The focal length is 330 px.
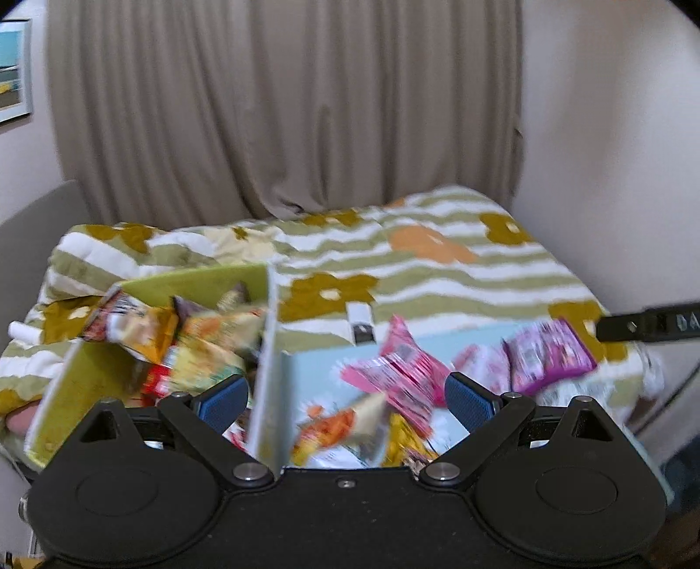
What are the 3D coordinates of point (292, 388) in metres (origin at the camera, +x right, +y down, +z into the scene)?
(-0.071, 0.111, 0.412)

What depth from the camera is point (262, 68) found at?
97.7cm

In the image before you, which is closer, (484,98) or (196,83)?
(196,83)

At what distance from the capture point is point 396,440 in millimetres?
308

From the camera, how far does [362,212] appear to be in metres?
1.297

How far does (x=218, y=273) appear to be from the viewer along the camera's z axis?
42.3 cm

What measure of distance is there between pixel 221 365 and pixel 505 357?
1.082 ft

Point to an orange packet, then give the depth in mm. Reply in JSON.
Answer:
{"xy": [337, 427], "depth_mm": 282}

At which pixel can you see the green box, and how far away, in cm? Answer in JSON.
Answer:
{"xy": [83, 385], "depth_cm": 28.7}

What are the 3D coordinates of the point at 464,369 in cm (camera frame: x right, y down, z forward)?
(13.9, 7.9, 36.6)

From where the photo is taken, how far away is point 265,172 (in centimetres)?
121.3

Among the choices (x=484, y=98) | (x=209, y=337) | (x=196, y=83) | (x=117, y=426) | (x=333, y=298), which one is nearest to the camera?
(x=117, y=426)

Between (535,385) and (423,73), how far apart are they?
1.308 metres

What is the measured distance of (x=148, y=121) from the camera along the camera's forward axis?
3.503 ft

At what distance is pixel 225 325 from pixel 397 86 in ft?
4.225

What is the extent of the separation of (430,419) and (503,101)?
4.797 feet

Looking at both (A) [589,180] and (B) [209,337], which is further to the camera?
(A) [589,180]

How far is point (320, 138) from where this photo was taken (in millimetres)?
1180

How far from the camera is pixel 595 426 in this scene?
0.074 meters
